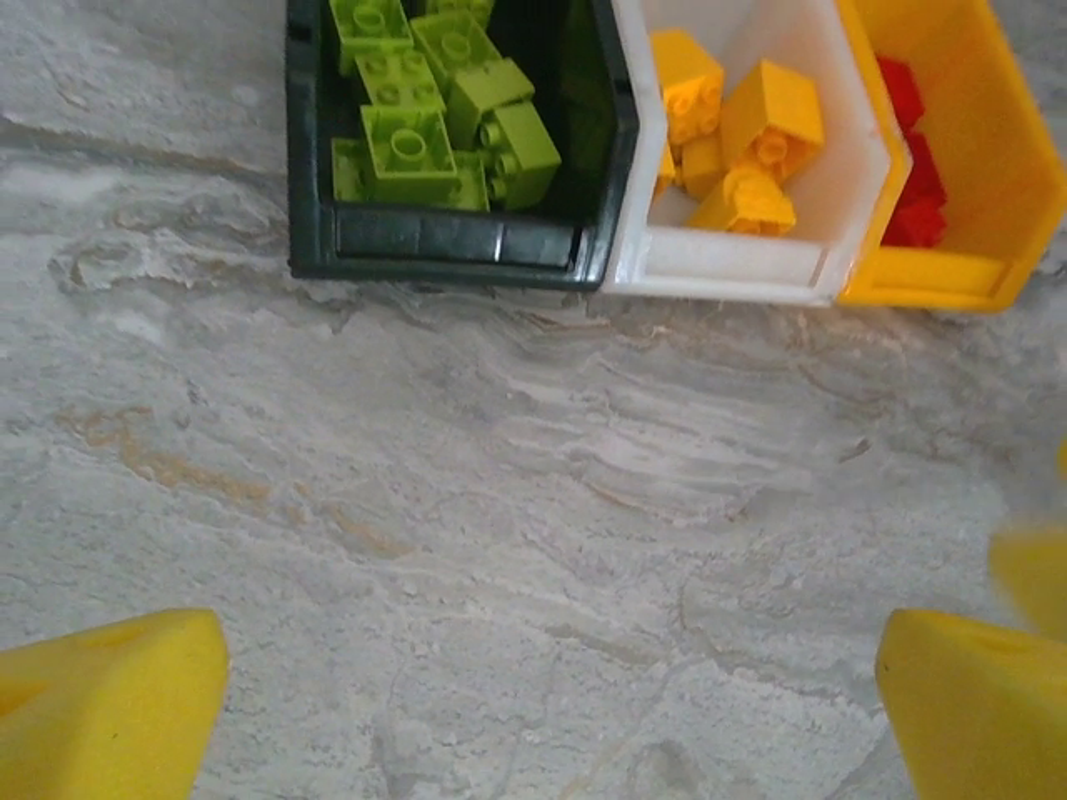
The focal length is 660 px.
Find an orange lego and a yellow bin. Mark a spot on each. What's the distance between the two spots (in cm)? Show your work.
Orange lego: at (772, 115), depth ~ 28.4 cm
Yellow bin: at (984, 125), depth ~ 35.2 cm
Gap across the image ~ 14.2 cm
Depth gap = 35.2 - 28.4 = 6.8 cm
Distance = sqrt(gap across the image**2 + depth gap**2) = sqrt(14.2**2 + 6.8**2) = 15.7 cm
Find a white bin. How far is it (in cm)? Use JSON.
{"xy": [661, 257], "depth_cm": 26.9}
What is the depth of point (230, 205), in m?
0.26
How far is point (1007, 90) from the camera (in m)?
0.34
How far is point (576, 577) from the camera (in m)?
0.25
